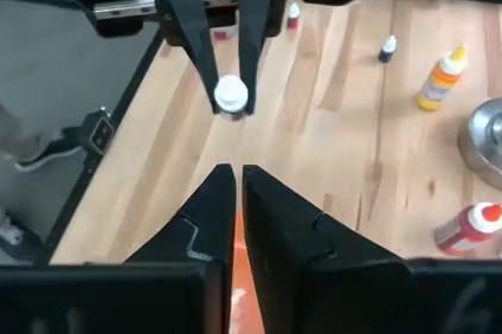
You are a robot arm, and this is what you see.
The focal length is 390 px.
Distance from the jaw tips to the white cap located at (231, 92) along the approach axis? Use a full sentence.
Ignoring sideways offset, the white cap located at (231, 92) is ahead of the fingertips along the approach axis by 10.8 centimeters.

